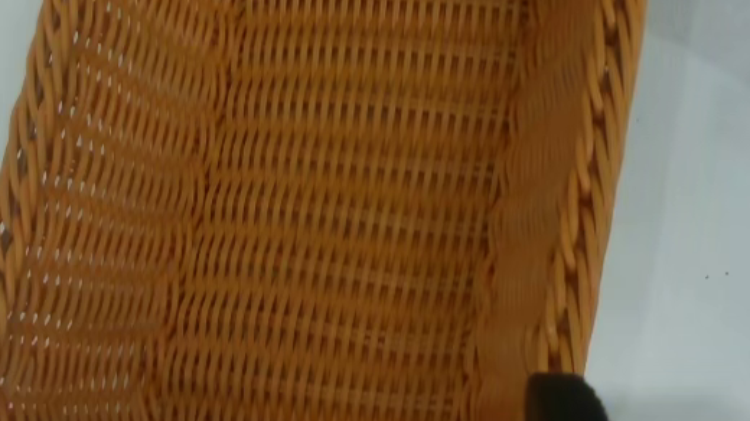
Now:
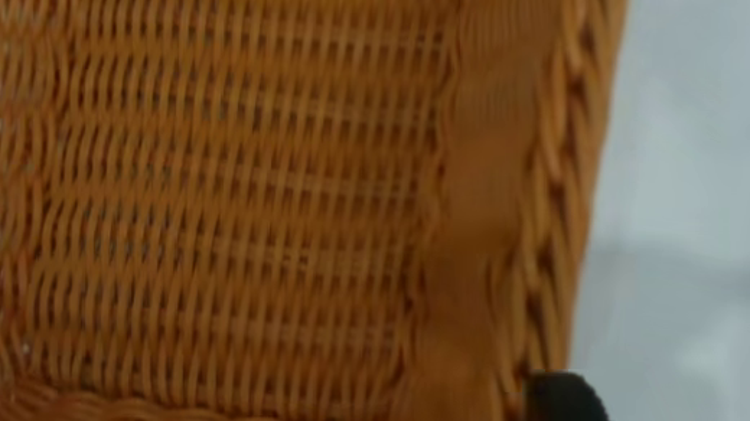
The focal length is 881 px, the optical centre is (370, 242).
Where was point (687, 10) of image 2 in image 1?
[700, 145]
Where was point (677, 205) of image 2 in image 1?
[697, 305]
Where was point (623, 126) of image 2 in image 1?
[649, 238]
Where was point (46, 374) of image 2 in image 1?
out of view
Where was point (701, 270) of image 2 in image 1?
[721, 360]
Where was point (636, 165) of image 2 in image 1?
[661, 270]
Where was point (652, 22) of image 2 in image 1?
[671, 154]
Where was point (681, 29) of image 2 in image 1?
[695, 160]
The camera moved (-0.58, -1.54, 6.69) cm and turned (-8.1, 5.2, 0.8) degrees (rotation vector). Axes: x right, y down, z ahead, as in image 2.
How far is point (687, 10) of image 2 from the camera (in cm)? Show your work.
Match in image 1: (700, 145)
Lens distortion: small
Corrected for the turn = (700, 145) rotated by (8.1, -5.2, -0.8) degrees = (616, 17)
Parallax in x = 616 - 687 = -71 px
Pixels from centre = 616 - 370 = 246 px
Depth = (focal length · move right - pixels from centre · move ahead) / parallax = (881 · (-0.58) - 246 · 6.69) / (-71) = (-510.98 - 1645.74) / (-71) = -2156.72 / (-71) = 30.4 cm
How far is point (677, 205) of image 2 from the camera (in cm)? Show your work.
Match in image 1: (697, 305)
Lens distortion: small
Corrected for the turn = (697, 305) rotated by (8.1, -5.2, -0.8) degrees = (609, 176)
Parallax in x = 609 - 677 = -68 px
Pixels from centre = 609 - 370 = 239 px
Depth = (focal length · move right - pixels from centre · move ahead) / parallax = (881 · (-0.58) - 239 · 6.69) / (-68) = (-510.98 - 1598.91) / (-68) = -2109.89 / (-68) = 31.0 cm
